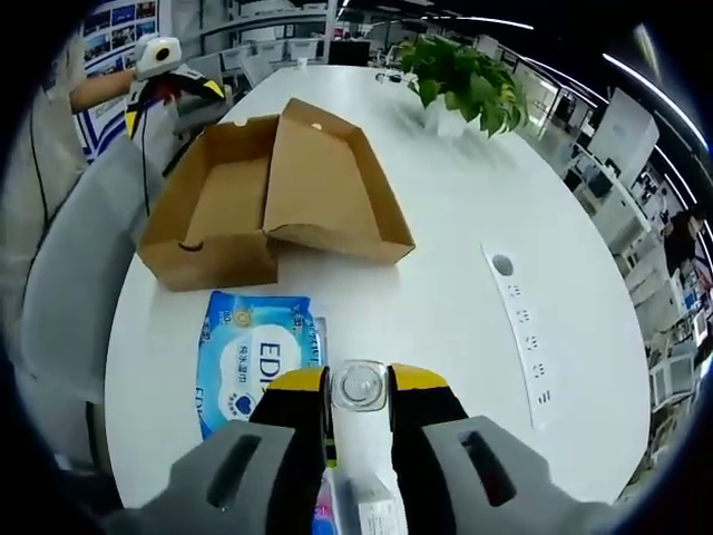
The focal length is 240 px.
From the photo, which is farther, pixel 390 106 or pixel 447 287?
pixel 390 106

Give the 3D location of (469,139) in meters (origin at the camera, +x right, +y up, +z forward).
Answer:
(0.336, 0.372, 0.578)

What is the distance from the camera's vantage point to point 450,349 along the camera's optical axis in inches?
9.36

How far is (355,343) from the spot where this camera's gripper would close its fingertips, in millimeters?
111

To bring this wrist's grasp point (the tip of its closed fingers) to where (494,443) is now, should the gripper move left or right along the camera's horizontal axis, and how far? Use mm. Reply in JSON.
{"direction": "right", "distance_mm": 26}

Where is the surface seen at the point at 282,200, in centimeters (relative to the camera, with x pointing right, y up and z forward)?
(-7.7, 6.5, 22.5)

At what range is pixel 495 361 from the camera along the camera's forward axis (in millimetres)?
230

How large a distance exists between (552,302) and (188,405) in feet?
1.705

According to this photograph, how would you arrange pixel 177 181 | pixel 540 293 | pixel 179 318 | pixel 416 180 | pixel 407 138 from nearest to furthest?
pixel 179 318
pixel 177 181
pixel 540 293
pixel 416 180
pixel 407 138

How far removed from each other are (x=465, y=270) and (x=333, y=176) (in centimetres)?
22.7

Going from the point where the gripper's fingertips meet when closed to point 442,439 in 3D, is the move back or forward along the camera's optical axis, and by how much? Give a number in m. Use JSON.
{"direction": "back", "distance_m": 0.081}

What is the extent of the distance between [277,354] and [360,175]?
29.8 centimetres

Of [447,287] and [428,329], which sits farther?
[447,287]

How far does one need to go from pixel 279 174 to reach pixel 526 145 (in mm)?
997

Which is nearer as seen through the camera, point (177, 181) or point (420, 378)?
point (420, 378)

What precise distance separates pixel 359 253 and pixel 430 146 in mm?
415

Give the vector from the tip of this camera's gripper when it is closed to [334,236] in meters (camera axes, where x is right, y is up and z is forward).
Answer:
(-0.031, 0.078, 0.075)

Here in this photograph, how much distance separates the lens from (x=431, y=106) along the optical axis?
496mm

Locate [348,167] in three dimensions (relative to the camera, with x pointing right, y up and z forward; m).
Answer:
(-0.016, 0.157, 0.363)

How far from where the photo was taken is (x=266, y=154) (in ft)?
1.298

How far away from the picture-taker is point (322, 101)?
24.73 inches

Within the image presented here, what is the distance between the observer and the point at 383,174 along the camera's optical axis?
12.65 inches

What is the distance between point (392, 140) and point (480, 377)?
1.638ft

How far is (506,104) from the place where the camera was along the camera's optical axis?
0.392 metres

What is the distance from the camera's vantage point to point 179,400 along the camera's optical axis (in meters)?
0.166

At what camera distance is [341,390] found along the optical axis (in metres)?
0.096

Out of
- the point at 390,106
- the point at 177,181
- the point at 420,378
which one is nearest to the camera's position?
the point at 420,378
